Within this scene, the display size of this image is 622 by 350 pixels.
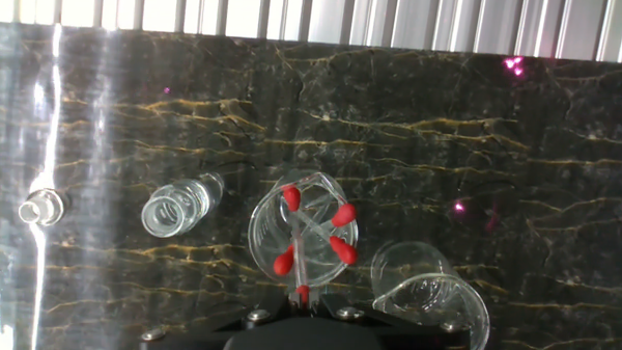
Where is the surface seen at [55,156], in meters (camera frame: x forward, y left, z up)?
(0.469, 0.254, 0.019)

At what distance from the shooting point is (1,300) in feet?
1.612

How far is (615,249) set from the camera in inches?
18.37

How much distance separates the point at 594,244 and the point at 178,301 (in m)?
0.424

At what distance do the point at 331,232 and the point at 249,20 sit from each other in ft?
0.717

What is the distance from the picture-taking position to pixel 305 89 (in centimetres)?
45.4

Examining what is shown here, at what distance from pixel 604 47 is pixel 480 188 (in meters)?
0.174

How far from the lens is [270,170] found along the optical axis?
466 millimetres

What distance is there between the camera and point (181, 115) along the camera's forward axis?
461mm

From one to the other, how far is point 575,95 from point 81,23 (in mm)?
478

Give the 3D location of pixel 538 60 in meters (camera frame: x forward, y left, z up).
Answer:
(0.444, -0.215, 0.108)

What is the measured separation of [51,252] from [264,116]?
26.1 cm

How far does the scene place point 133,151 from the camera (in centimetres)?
46.7

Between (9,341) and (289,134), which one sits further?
(9,341)

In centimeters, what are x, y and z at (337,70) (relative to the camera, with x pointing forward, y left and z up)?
(45.1, -2.5, 10.1)

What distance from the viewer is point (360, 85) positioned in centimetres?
45.2

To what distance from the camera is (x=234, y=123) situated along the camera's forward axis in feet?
1.511

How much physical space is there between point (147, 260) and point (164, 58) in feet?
0.666

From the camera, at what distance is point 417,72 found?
1.472ft

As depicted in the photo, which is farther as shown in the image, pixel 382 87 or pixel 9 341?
pixel 9 341
